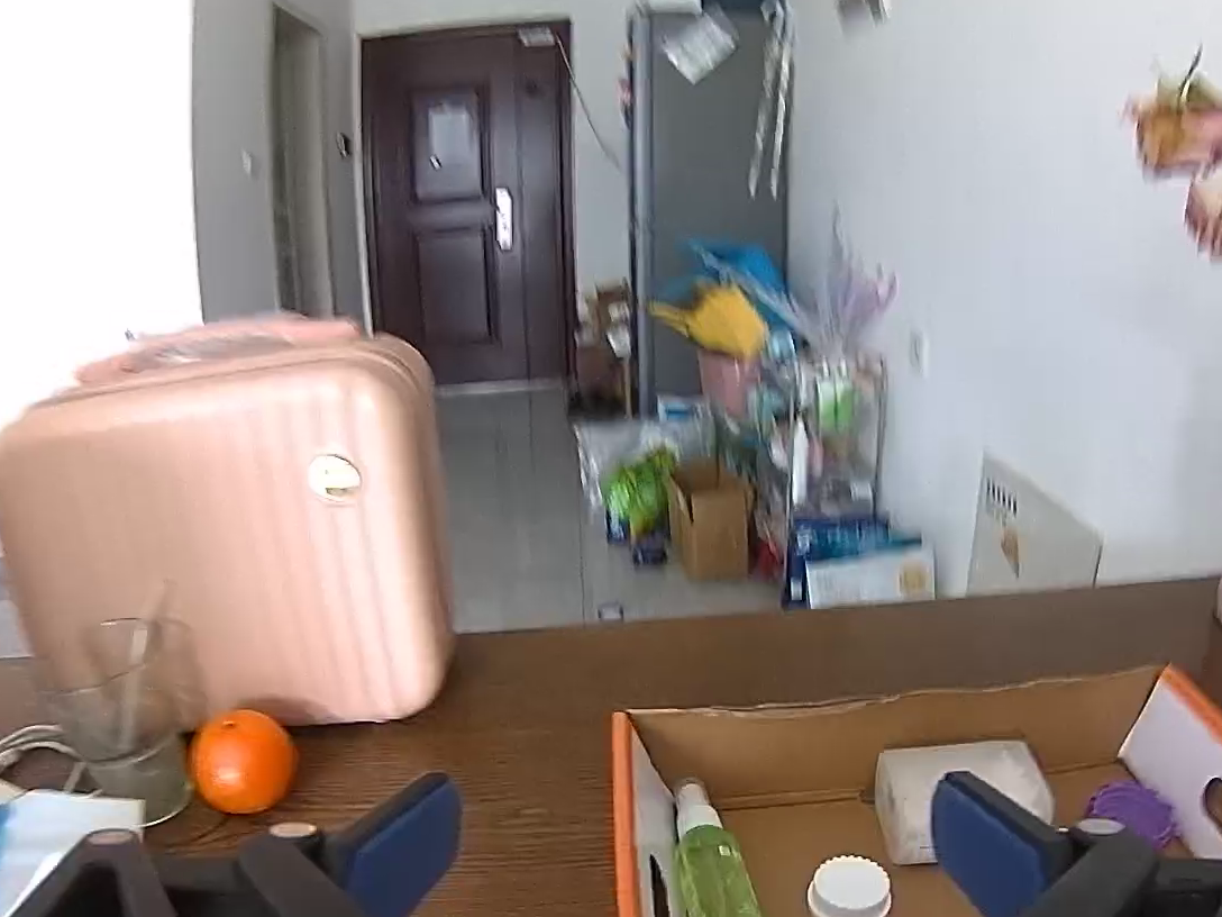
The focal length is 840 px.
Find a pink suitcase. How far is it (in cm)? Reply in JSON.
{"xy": [252, 473], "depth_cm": 41.6}
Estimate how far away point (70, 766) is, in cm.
43.9
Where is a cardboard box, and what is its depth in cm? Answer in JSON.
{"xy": [707, 504], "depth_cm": 230.7}
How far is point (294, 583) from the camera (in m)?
0.449
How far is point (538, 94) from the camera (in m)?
3.954
